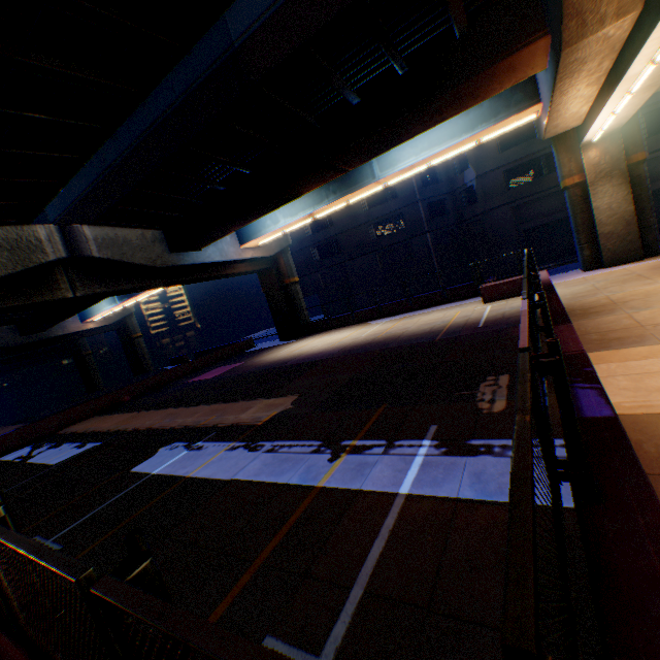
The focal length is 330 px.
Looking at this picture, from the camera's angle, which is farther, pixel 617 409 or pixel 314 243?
pixel 314 243

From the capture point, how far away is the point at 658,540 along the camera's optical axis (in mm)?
2105

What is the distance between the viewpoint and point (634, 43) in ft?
25.2

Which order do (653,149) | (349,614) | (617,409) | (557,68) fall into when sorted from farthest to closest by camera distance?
(653,149), (557,68), (617,409), (349,614)

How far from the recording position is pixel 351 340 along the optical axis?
18641 mm

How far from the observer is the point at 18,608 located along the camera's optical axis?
2.87 metres

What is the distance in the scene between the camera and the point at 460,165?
1198 inches

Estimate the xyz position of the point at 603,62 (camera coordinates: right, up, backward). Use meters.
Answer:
(7.52, 7.35, -9.06)

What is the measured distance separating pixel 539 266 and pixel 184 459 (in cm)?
2993

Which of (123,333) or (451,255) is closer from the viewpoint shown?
(451,255)

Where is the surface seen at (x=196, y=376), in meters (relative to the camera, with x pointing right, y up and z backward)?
(-9.45, -3.32, -23.34)

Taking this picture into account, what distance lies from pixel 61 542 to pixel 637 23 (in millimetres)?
16182

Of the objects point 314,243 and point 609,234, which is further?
point 314,243

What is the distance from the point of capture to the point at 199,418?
12172mm

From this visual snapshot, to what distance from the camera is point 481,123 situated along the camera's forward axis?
14.2 m

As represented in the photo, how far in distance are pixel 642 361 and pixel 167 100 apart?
14784 mm

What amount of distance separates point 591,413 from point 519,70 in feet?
36.2

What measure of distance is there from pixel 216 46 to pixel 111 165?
268 inches

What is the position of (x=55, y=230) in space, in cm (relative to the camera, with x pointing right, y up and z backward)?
(-1157, 419, -1389)

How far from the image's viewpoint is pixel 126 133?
12.3m

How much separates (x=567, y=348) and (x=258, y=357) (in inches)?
797

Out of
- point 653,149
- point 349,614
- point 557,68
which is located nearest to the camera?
point 349,614

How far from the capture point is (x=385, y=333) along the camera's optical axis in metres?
17.6
